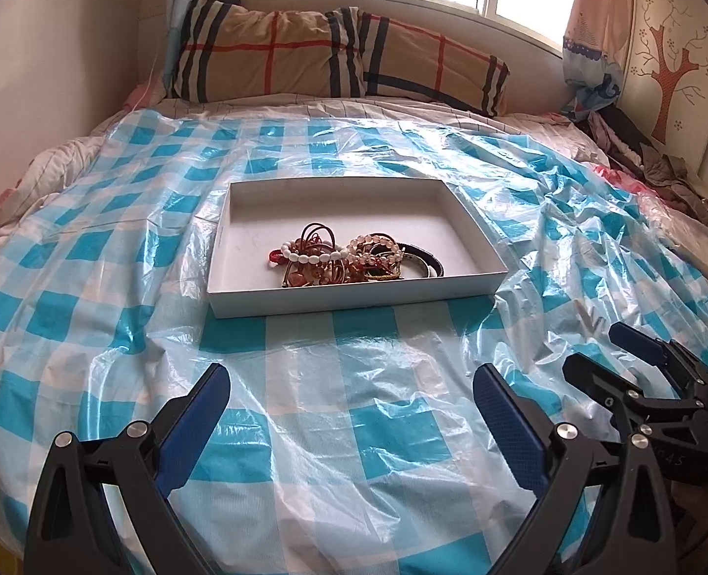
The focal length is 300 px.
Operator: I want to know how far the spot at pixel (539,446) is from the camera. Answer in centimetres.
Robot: 6.3
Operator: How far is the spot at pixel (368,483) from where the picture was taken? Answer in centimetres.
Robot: 15.4
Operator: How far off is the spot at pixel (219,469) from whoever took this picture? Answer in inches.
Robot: 5.4
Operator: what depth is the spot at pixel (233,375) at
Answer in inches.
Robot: 8.2
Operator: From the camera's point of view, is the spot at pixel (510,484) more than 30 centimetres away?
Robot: no
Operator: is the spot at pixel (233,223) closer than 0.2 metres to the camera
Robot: no
